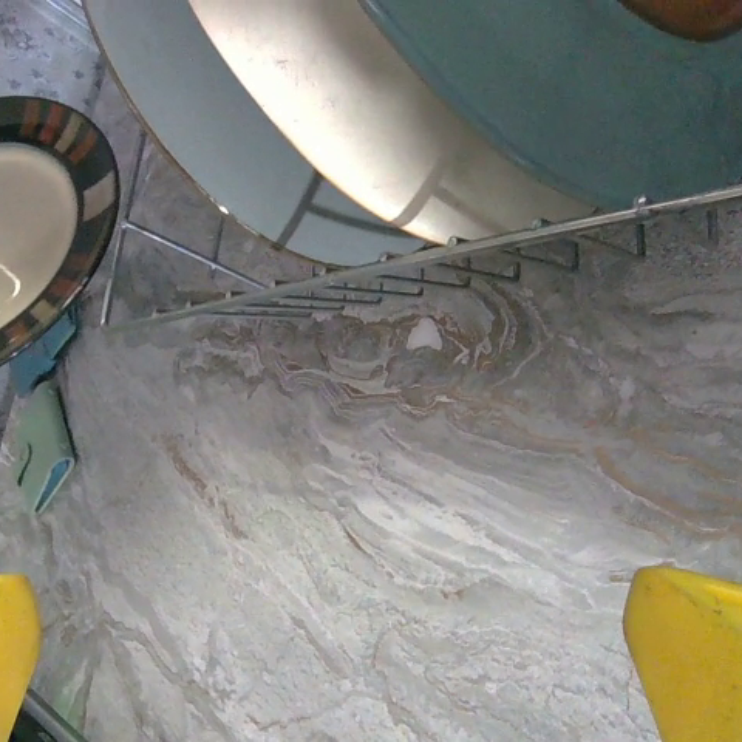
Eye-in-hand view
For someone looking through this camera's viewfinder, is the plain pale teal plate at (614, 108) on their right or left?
right
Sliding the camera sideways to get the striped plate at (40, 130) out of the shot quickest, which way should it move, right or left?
right
